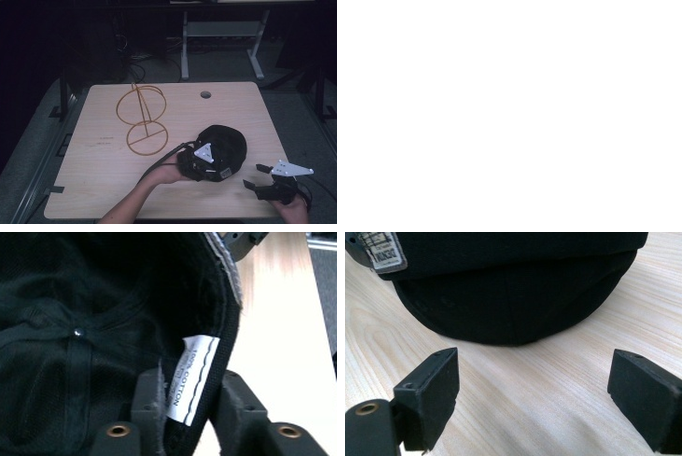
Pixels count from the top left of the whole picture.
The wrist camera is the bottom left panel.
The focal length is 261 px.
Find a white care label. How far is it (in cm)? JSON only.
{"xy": [196, 376], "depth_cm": 9.4}
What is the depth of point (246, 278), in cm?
21.4
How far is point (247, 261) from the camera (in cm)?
22.1
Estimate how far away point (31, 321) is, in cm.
16.4
